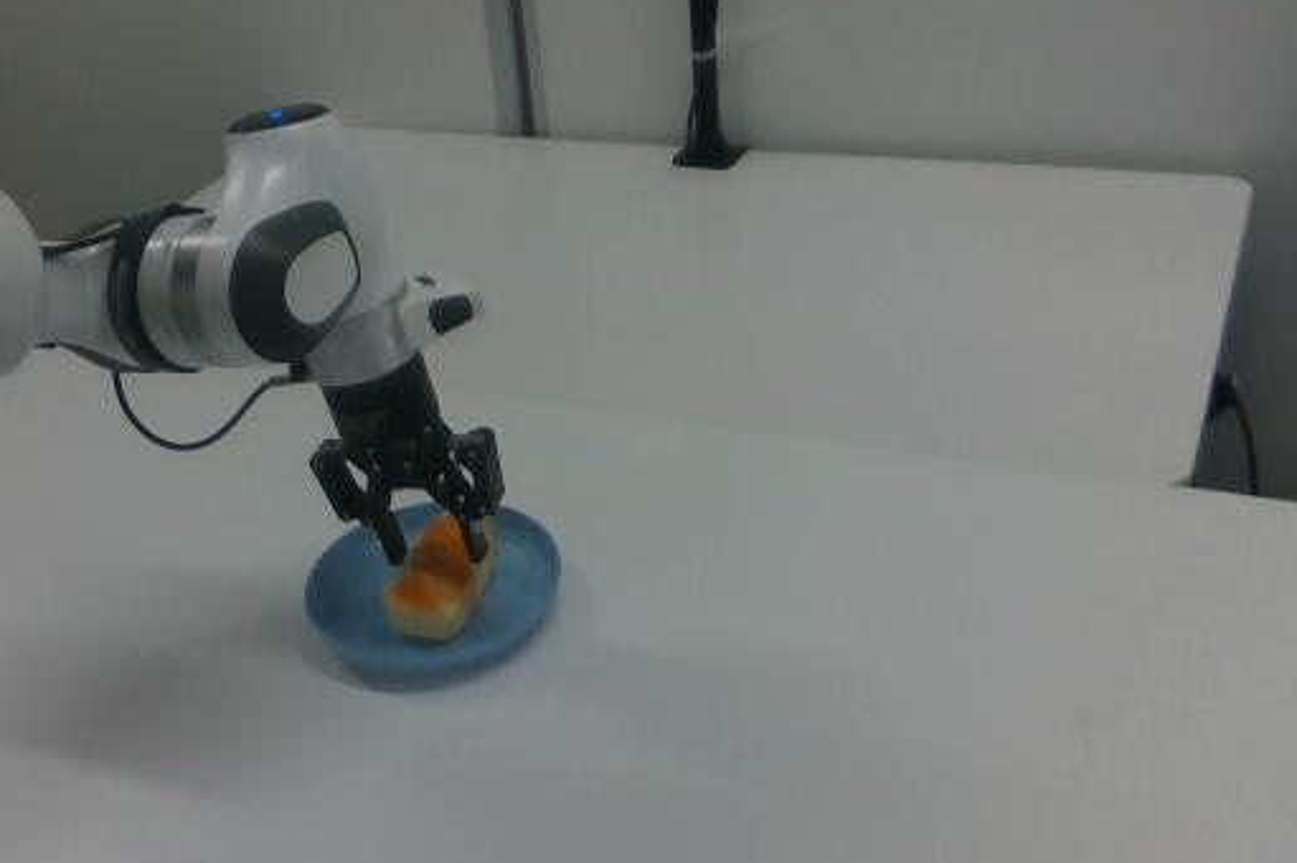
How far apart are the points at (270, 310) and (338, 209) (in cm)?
10.0
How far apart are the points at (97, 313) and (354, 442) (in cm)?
20.3
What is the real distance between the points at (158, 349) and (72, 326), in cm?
5.3
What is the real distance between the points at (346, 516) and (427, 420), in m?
0.119
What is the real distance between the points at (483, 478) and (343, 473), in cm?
11.4
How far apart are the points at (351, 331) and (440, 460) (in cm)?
12.6
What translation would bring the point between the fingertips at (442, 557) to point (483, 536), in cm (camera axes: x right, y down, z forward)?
3.0, -1.7, -3.5
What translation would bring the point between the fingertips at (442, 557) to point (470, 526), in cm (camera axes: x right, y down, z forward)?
2.1, -2.4, -3.7
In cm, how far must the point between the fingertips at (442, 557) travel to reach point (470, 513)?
6.4
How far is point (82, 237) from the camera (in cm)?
96.8
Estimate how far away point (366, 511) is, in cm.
113.1
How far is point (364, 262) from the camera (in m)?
0.996
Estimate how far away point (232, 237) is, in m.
0.906
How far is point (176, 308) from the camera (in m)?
0.920
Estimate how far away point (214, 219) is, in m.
0.924
